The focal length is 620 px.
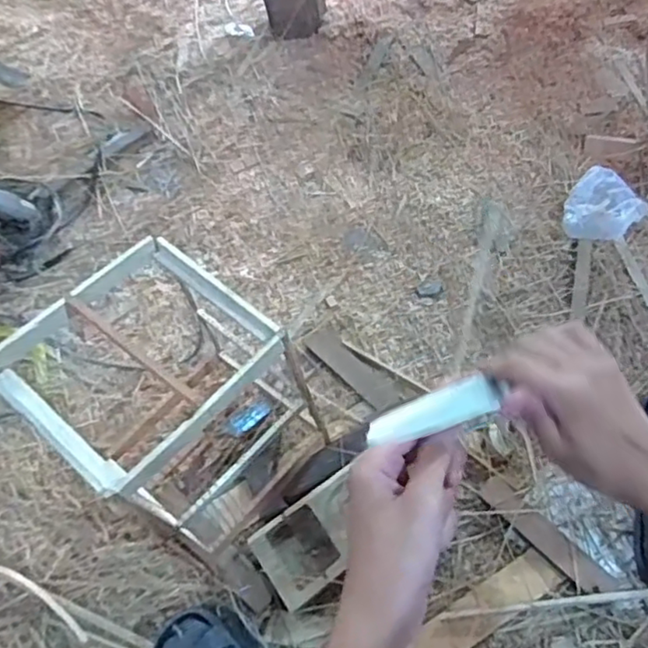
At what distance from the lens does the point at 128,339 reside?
114.9 centimetres

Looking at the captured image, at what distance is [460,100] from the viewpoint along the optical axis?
1230 mm

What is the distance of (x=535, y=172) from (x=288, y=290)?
0.517 meters

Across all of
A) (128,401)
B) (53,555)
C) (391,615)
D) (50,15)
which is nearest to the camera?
(391,615)

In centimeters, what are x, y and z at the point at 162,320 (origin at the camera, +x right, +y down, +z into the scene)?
(-25.6, -1.3, 115.1)

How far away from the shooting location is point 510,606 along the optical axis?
2.660ft

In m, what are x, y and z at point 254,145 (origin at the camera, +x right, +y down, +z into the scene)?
(-0.126, -0.367, 1.296)

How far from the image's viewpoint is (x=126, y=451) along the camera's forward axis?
39.62 inches

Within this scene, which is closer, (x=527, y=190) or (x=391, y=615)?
(x=391, y=615)

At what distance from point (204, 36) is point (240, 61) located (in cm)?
13.2

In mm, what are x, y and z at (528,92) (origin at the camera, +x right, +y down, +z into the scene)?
(429, -488, 1209)

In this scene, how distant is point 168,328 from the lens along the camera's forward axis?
1.145m

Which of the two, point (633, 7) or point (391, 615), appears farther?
point (633, 7)

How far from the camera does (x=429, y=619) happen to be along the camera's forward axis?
83.9 cm

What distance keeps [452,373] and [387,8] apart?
0.802m

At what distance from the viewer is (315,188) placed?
4.006ft

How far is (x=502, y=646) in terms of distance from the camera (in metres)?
0.819

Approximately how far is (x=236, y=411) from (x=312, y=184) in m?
0.465

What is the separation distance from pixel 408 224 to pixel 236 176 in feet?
1.183

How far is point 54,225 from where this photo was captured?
4.077 ft

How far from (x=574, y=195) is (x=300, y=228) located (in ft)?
1.685

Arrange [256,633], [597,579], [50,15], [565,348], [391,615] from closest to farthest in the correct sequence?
[391,615] → [565,348] → [597,579] → [256,633] → [50,15]

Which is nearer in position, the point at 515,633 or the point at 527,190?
the point at 515,633
